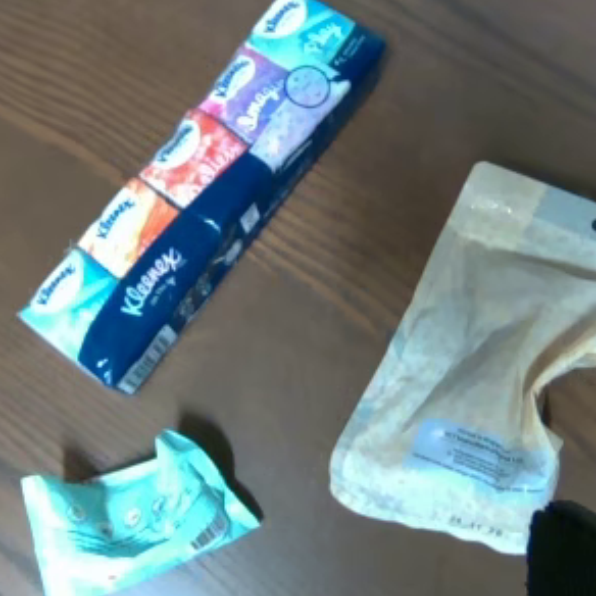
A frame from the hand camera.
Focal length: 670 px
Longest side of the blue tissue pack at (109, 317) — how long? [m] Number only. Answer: 0.264
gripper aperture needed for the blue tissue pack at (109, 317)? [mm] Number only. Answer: 78
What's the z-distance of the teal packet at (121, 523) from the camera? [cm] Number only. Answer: 37.9
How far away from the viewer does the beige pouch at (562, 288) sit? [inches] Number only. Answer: 14.6
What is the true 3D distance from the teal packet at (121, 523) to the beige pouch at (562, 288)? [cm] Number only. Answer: 28.3
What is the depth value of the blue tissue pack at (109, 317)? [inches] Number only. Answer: 14.7
